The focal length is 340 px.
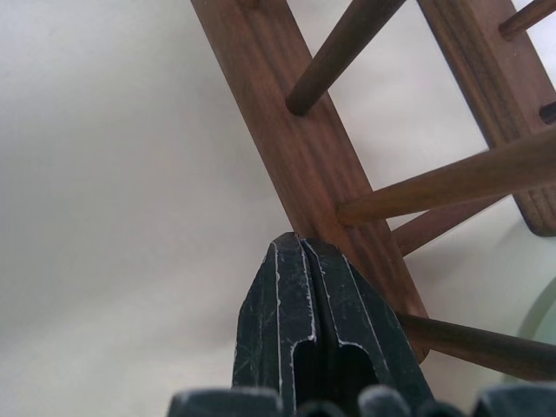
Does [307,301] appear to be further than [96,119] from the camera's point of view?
No

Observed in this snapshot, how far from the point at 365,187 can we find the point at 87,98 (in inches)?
3.88

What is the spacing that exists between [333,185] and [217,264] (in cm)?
4.8

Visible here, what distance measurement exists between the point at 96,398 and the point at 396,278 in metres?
0.099

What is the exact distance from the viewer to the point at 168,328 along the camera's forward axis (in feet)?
0.371

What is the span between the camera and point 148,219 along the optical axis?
116 mm

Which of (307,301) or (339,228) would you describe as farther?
(339,228)

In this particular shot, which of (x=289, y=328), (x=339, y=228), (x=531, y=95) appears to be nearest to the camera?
(x=289, y=328)

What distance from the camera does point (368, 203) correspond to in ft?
0.296

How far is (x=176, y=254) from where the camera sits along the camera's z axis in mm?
117

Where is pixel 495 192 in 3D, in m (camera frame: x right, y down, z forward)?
(0.042, -0.003, 0.065)

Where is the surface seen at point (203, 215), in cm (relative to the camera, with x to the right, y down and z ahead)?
(-2.4, 0.3, 12.1)

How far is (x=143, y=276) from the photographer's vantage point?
0.114 m

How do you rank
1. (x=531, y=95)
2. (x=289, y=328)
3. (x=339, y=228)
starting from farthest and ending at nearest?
1. (x=531, y=95)
2. (x=339, y=228)
3. (x=289, y=328)

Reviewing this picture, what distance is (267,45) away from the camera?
0.108 metres

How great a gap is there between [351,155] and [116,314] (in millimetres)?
90

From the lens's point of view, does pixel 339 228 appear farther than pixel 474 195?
Yes

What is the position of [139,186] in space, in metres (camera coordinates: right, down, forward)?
(-0.046, -0.008, 0.117)

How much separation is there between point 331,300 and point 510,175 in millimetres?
39

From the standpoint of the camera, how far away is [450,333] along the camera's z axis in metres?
0.091

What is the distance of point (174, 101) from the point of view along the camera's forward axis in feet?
0.409

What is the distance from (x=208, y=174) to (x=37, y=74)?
2.58 inches

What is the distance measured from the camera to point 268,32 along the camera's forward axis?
10.9 cm
